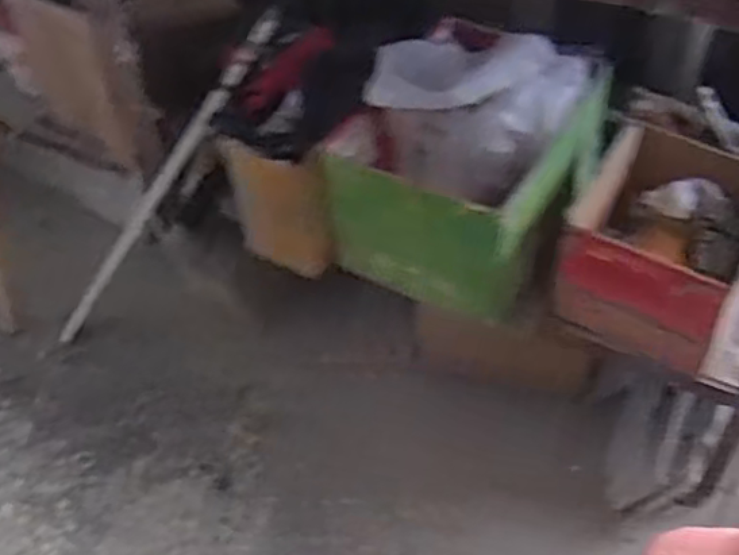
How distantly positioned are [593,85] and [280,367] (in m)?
0.865

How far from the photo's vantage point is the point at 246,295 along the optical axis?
1.794 m

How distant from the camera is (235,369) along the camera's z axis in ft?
5.960

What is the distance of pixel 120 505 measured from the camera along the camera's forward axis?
5.281ft

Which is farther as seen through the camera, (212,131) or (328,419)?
(328,419)

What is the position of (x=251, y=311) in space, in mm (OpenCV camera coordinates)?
(-250, 74, 1804)

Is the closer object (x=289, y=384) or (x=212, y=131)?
(x=212, y=131)

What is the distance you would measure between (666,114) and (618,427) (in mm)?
631

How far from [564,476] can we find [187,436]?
2.502ft

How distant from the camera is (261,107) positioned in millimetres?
1447

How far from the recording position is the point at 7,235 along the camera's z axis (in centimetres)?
209.4

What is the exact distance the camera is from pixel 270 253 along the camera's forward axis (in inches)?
60.67

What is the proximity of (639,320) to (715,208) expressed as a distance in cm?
22.9

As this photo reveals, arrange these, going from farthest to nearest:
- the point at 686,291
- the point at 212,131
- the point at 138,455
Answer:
the point at 138,455 → the point at 212,131 → the point at 686,291

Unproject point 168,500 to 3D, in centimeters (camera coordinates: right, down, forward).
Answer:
(-38.4, 42.7, 160.0)

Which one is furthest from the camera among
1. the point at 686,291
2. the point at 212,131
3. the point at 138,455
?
the point at 138,455

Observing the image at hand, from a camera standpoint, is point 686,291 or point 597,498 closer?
point 686,291

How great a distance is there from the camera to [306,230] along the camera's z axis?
4.622 ft

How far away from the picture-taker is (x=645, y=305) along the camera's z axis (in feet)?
4.190

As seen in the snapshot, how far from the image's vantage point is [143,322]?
180.0 cm

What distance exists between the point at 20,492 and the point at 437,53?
1141mm

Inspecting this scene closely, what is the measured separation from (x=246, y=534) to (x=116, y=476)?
0.302 meters

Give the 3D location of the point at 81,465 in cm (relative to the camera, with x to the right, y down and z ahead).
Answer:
(-58.4, 38.3, 171.9)
